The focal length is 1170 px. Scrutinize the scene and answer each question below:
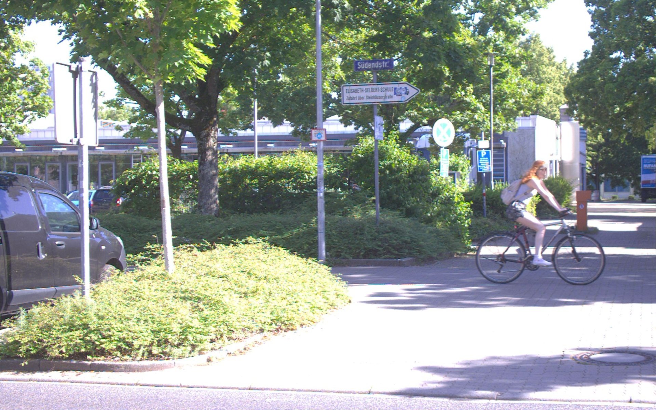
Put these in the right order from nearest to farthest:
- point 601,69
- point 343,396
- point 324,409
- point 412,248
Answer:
1. point 324,409
2. point 343,396
3. point 412,248
4. point 601,69

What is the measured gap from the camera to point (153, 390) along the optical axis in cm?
982

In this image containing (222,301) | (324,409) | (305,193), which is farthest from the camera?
(305,193)

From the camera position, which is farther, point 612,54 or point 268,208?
point 612,54

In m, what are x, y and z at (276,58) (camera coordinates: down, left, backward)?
(-2.47, 0.86, -20.55)

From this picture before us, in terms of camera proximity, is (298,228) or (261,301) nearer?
(261,301)

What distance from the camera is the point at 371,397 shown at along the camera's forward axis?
30.6ft

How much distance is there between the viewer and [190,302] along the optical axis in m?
11.6

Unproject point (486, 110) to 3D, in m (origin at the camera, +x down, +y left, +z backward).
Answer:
(-3.01, -5.37, -39.25)

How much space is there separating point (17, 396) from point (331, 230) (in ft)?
33.2

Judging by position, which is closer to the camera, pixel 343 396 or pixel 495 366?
pixel 343 396

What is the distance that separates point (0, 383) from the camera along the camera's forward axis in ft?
33.6

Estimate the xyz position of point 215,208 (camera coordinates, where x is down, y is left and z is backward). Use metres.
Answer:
(0.14, 2.09, -22.12)

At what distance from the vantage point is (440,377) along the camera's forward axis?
9.92 metres

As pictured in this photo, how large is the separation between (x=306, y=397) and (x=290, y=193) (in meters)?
14.0

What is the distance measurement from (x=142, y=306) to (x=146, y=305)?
0.16 ft

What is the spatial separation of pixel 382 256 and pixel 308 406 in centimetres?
1063

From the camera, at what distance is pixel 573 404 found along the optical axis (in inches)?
349

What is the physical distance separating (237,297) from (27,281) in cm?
262

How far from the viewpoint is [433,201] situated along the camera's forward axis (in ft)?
76.6

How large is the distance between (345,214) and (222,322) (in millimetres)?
10403

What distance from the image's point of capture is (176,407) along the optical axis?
878 cm

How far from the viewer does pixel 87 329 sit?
10.6 m
